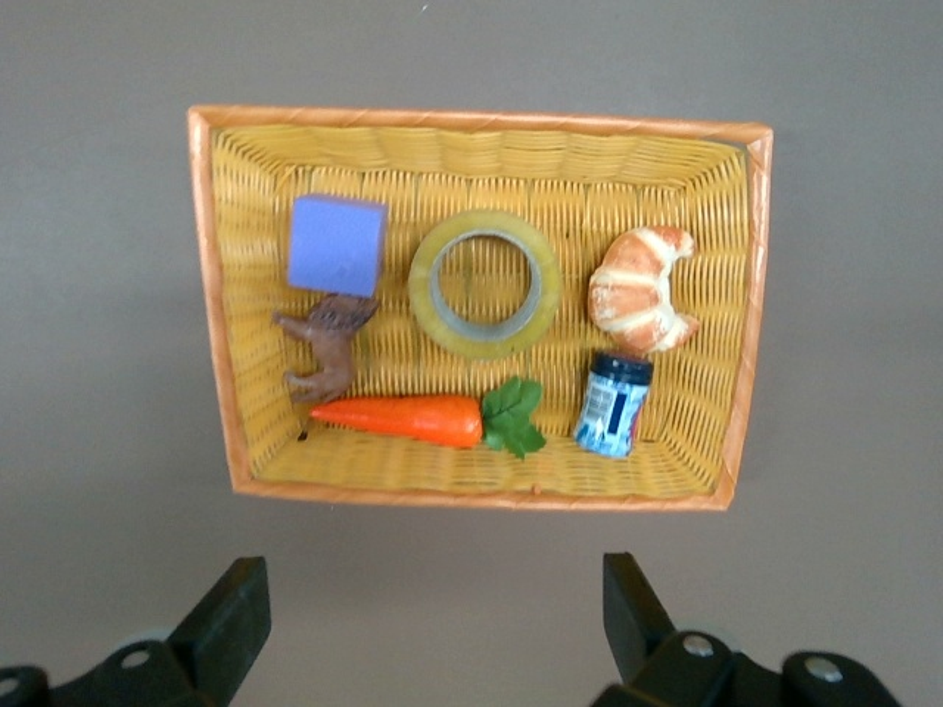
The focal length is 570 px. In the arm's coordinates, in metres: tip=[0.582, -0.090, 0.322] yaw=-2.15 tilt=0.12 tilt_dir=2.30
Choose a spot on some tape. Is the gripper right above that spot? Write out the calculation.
Tape: pixel (473, 339)
Going straight down, the gripper lands at: (467, 351)
Offset right in the image ≈ 0.003 m
Offset up in the image ≈ 0.009 m
Image right, in the arm's axes = (cos(yaw), sin(yaw)) = (cos(-2.15), sin(-2.15)) = (-0.547, -0.837)
Image up, in the arm's axes = (-sin(yaw), cos(yaw)) = (0.837, -0.547)
Move = offset right · image right + offset up · image up = 0.003 · (-0.547, -0.837) + 0.009 · (0.837, -0.547) = (0.006, -0.007) m
Target = tip + move = (0.582, -0.090) + (0.006, -0.007) = (0.588, -0.097) m
Distance to move = √(0.006² + (-0.007)²) = 0.009 m
Lined up (within 0.02 m)? 0.009 < 0.02, so yes
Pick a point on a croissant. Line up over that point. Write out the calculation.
Croissant: pixel (629, 293)
Going straight down, the gripper lands at: (467, 351)
Offset right in the image ≈ 0.119 m
Offset up in the image ≈ 0.043 m
Image right, in the arm's axes = (cos(yaw), sin(yaw)) = (cos(-2.15), sin(-2.15)) = (-0.547, -0.837)
Image up, in the arm's axes = (-sin(yaw), cos(yaw)) = (0.837, -0.547)
Move = offset right · image right + offset up · image up = 0.119 · (-0.547, -0.837) + 0.043 · (0.837, -0.547) = (-0.029, -0.123) m
Target = tip + move = (0.582, -0.090) + (-0.029, -0.123) = (0.553, -0.213) m
Distance to move = √((-0.029)² + (-0.123)²) = 0.126 m
Lined up to begin with (within 0.02 m)? 0.126 ≥ 0.02, so no
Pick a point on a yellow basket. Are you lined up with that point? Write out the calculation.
Yellow basket: pixel (587, 177)
Going straight down, the gripper lands at: (467, 351)
Offset right in the image ≈ 0.091 m
Offset up in the image ≈ 0.128 m
Image right, in the arm's axes = (cos(yaw), sin(yaw)) = (cos(-2.15), sin(-2.15)) = (-0.547, -0.837)
Image up, in the arm's axes = (-sin(yaw), cos(yaw)) = (0.837, -0.547)
Move = offset right · image right + offset up · image up = 0.091 · (-0.547, -0.837) + 0.128 · (0.837, -0.547) = (0.057, -0.146) m
Target = tip + move = (0.582, -0.090) + (0.057, -0.146) = (0.639, -0.236) m
Distance to move = √(0.057² + (-0.146)²) = 0.157 m
Lined up (within 0.02 m)? 0.157 ≥ 0.02, so no
